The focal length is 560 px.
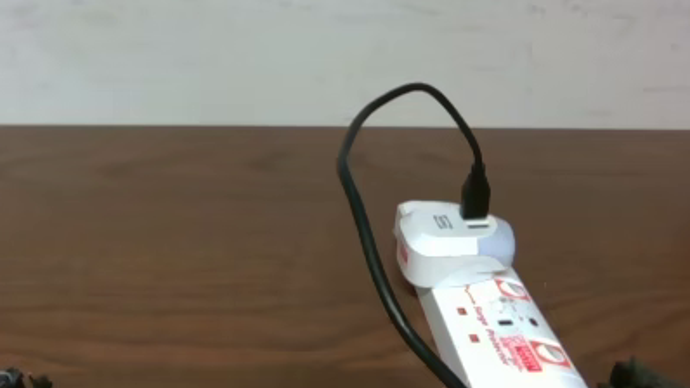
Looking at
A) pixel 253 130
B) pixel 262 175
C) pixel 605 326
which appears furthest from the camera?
pixel 253 130

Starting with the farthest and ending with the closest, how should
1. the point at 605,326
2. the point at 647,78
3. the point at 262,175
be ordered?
the point at 647,78
the point at 262,175
the point at 605,326

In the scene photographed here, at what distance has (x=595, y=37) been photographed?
623 mm

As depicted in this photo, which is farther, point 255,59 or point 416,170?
point 255,59

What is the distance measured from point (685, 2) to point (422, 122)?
29.4cm

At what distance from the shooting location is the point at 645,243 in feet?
1.49

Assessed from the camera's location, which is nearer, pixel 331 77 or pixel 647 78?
pixel 331 77

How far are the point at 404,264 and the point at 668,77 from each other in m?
0.46

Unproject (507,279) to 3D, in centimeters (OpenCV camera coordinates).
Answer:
(10.1, 5.4, 35.8)

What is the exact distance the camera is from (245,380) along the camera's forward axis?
11.90 inches

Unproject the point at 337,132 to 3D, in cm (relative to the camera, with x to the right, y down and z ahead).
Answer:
(-1.0, -6.6, 61.1)

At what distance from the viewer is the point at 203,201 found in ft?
1.53

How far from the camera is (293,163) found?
21.16 inches

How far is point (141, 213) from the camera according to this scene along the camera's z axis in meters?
0.44

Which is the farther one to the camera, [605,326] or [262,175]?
[262,175]

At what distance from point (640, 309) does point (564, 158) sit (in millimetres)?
233

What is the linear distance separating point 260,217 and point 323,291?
0.10 meters

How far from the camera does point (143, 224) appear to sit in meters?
0.43

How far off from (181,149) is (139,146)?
44 millimetres

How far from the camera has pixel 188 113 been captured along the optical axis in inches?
23.74

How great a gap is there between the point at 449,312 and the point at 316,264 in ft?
0.35

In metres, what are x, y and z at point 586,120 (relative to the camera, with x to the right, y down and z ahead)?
(0.277, -0.084, 0.672)

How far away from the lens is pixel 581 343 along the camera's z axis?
34.8 cm
